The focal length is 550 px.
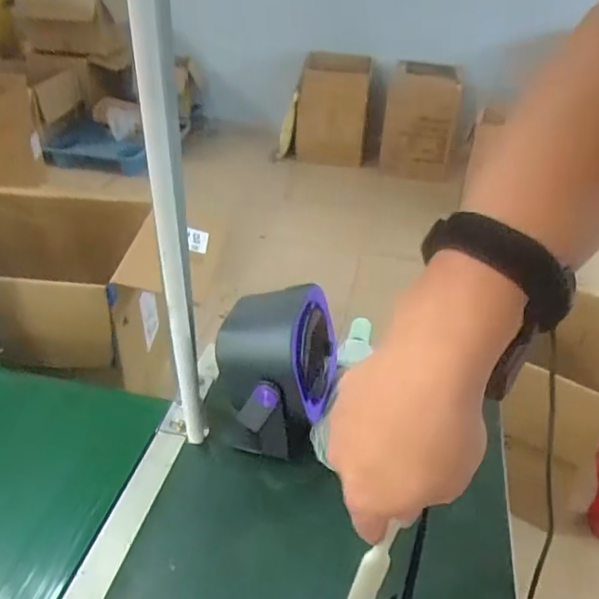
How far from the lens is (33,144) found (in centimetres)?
234.9

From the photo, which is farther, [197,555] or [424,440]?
[197,555]

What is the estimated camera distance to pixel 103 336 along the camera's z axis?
1.037 m

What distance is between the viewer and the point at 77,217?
1.311 metres

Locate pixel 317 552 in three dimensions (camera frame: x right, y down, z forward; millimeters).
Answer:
(19, 270, 586)

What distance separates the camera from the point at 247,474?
2.151ft

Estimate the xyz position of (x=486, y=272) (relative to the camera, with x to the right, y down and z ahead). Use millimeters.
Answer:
(87, -13, 256)

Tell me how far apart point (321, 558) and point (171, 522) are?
170 mm

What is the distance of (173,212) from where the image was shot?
0.522 metres

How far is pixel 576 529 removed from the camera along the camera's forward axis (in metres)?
1.493

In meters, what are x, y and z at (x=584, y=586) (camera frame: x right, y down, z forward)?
(0.695, 0.699, 1.342)

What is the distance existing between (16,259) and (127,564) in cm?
100.4

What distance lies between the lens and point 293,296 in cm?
65.9

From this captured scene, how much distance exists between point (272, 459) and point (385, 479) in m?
0.404

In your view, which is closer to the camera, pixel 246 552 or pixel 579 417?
pixel 246 552

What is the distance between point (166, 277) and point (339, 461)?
32.0cm

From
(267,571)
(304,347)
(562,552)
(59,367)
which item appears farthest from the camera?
(562,552)

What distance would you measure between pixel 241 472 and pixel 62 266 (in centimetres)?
92.1

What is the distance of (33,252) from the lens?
1349 millimetres

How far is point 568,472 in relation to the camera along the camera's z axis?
1.380m

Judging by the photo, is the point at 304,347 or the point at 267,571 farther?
the point at 304,347

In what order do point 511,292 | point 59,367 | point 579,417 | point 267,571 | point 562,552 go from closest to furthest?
point 511,292, point 267,571, point 59,367, point 579,417, point 562,552

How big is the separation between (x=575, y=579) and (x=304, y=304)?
47.10 inches
